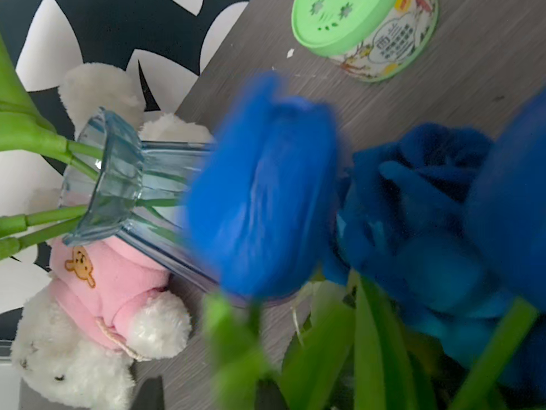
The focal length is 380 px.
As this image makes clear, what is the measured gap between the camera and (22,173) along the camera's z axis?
44.9 cm

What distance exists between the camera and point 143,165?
0.161 meters

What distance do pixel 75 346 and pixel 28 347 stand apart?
4.0 centimetres

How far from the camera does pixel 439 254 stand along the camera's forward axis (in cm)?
10.1

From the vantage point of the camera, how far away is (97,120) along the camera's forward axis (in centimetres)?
16.2

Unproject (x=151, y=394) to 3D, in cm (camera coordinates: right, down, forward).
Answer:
(-2.8, 4.0, 8.5)

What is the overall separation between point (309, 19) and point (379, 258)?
6.27 inches

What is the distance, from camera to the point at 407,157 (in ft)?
0.391

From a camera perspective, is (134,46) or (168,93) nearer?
(134,46)

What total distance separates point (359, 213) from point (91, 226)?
10.6cm

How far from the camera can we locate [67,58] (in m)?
0.370

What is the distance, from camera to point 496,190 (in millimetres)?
73

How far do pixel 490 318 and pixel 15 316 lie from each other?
767 millimetres

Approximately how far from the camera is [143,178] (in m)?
0.159

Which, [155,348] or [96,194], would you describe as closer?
[96,194]

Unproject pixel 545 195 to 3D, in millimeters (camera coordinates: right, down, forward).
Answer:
(44, -2, 67)

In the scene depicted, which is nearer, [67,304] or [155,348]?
[155,348]

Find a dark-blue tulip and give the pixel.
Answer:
(266, 187)
